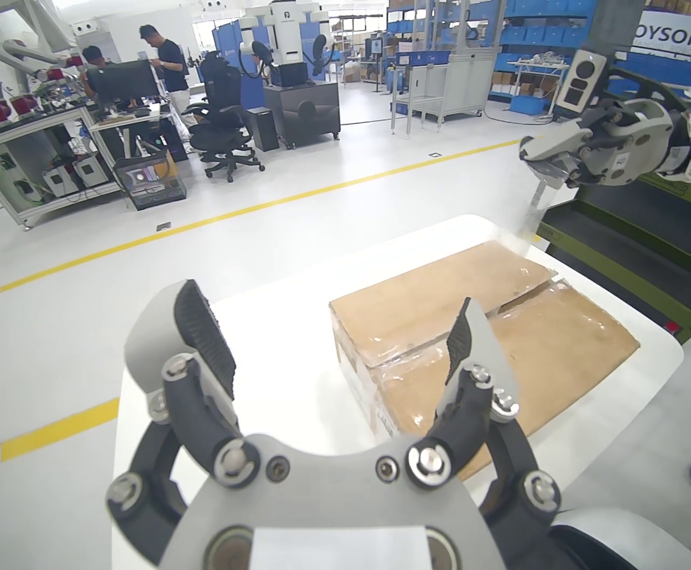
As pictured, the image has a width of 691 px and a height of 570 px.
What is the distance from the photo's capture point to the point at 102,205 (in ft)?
8.646

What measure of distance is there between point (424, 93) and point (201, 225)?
12.637 ft

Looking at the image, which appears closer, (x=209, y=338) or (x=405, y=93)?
(x=209, y=338)

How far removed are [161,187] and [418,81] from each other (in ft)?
12.413

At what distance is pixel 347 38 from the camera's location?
555.6 centimetres

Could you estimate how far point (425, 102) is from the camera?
386.5 cm

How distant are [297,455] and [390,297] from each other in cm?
31.3

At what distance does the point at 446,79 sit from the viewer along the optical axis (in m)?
3.525

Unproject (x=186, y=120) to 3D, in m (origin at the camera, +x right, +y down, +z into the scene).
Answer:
(-1.900, -2.122, 3.149)

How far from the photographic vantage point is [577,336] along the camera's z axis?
0.953 ft

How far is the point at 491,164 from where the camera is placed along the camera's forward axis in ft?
8.832

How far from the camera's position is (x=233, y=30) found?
3424 mm

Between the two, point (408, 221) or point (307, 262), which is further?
point (408, 221)

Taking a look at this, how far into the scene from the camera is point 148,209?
2479 millimetres

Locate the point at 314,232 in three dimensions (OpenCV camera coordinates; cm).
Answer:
(-15.5, -41.5, 194.9)

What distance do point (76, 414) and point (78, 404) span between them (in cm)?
4.5

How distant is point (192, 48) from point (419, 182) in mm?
4937

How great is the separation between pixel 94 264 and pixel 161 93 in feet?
7.985

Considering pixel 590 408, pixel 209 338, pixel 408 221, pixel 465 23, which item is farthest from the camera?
pixel 465 23

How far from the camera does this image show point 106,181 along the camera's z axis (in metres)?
2.546

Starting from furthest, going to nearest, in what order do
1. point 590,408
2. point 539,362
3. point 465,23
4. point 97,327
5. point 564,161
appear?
point 465,23 → point 97,327 → point 590,408 → point 539,362 → point 564,161

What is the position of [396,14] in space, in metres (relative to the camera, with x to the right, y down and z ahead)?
(1.256, -5.637, 4.918)

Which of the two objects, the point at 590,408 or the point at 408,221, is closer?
the point at 590,408
